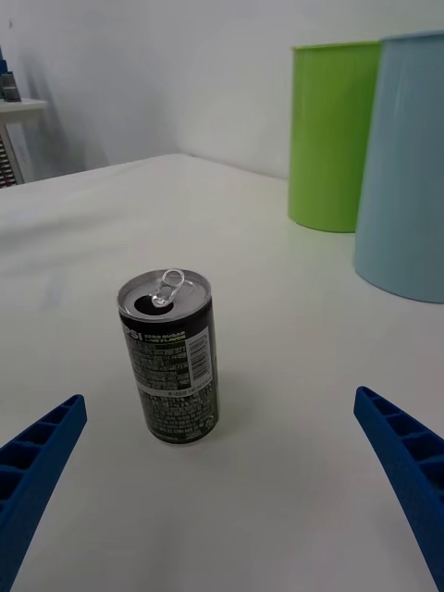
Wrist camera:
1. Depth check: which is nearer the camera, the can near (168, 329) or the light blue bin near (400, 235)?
can
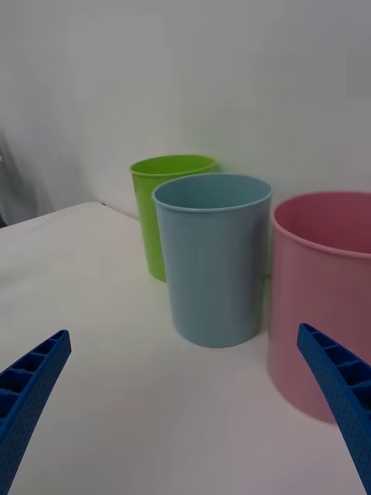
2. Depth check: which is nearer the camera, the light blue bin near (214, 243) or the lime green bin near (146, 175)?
light blue bin
